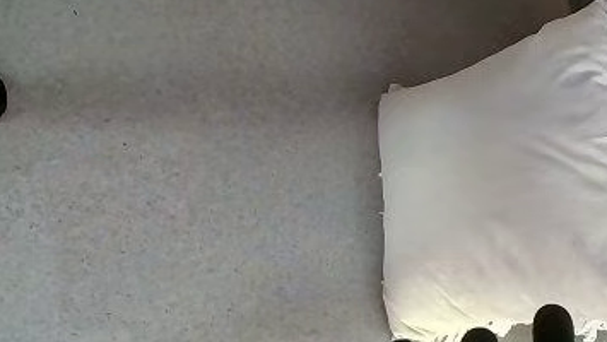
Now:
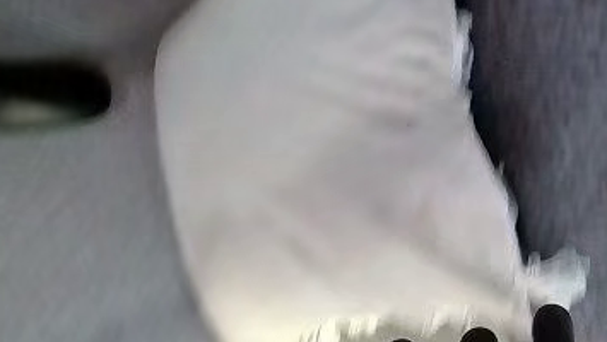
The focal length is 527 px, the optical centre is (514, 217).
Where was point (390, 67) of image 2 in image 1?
[594, 152]
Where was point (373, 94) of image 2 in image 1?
[581, 167]
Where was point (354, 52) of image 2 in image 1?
[572, 138]
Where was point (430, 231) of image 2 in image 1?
out of view
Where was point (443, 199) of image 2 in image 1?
out of view
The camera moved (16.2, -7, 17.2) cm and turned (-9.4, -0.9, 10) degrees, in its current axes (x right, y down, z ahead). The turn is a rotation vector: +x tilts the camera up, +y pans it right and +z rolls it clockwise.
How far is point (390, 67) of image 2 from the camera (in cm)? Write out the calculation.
Match in image 1: (594, 152)
Lens distortion: small
Without the rotation = (594, 152) rotated by (9.4, 0.9, -10) degrees = (585, 47)
Shift in x = 585 - 390 = 195 px
Pixels from centre = 585 - 514 = 71 px
Depth = (focal length * move right - pixels from centre * move ahead) / shift = (527 * 16.2 - 71 * 17.2) / 195 = (8537.4 - 1221.2) / 195 = 7316.2 / 195 = 37.5 cm
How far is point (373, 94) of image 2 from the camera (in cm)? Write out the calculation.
Match in image 1: (581, 167)
Lens distortion: small
Without the rotation = (581, 167) rotated by (9.4, 0.9, -10) degrees = (574, 66)
Shift in x = 574 - 373 = 201 px
Pixels from centre = 574 - 514 = 60 px
Depth = (focal length * move right - pixels from centre * move ahead) / shift = (527 * 16.2 - 60 * 17.2) / 201 = (8537.4 - 1032) / 201 = 7505.4 / 201 = 37.3 cm
